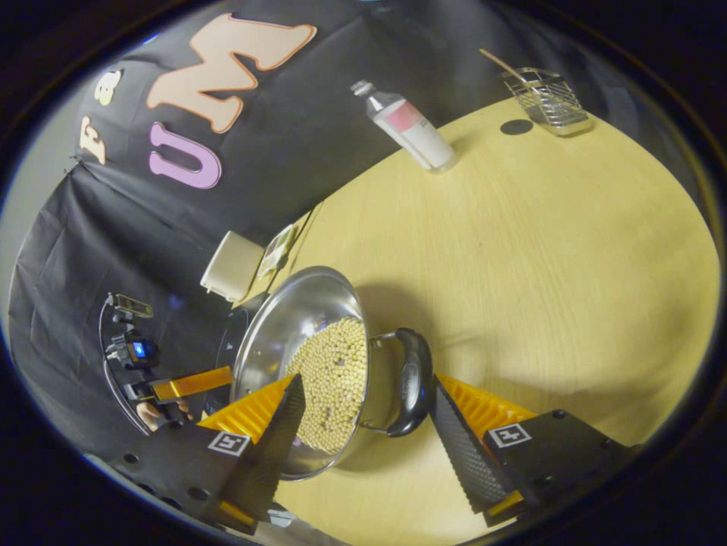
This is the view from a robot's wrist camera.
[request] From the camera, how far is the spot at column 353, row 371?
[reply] 10 in from the camera.
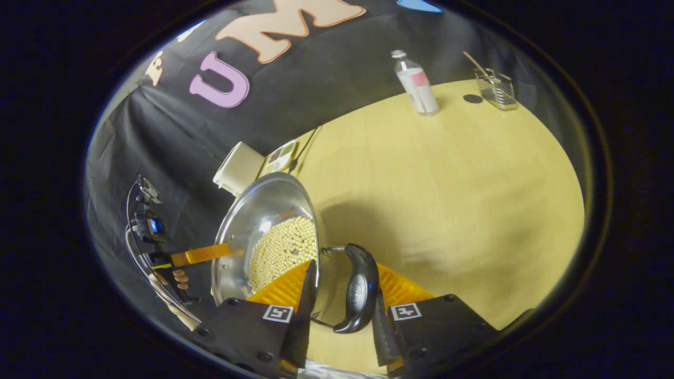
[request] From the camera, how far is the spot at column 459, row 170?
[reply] 9 in from the camera.
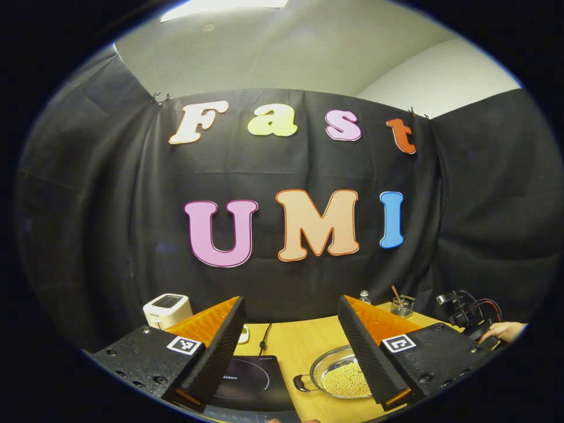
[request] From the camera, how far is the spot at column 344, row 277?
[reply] 28 in from the camera.
